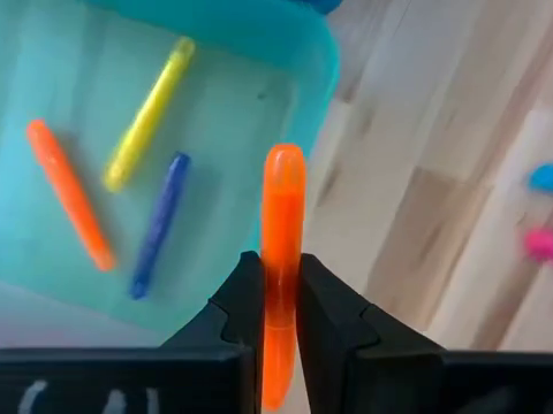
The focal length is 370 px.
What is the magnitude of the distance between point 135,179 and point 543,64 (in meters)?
0.22

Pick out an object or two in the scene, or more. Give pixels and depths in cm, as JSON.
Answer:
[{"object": "orange marker", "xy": [281, 219], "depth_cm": 8.9}, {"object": "blue marker", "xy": [159, 222], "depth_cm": 19.5}]

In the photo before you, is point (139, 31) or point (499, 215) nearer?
point (139, 31)

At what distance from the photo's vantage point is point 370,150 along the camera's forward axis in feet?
0.65

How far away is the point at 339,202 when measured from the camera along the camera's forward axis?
0.668 ft

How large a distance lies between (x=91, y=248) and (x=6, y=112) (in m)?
0.09

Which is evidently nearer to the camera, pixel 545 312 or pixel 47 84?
pixel 47 84

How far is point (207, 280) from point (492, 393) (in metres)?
0.18

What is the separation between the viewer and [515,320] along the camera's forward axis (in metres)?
0.22

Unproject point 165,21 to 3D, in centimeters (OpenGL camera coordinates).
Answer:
(-5.5, 9.1, -18.0)

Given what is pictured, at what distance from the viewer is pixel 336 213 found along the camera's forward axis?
8.04 inches

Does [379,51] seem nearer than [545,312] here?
Yes

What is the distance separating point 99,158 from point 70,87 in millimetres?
39

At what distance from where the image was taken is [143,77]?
188 millimetres

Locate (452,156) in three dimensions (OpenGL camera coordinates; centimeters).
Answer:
(9.1, 2.6, -20.1)

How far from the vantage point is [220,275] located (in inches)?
8.23

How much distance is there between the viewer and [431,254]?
0.21m

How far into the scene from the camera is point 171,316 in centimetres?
21.2
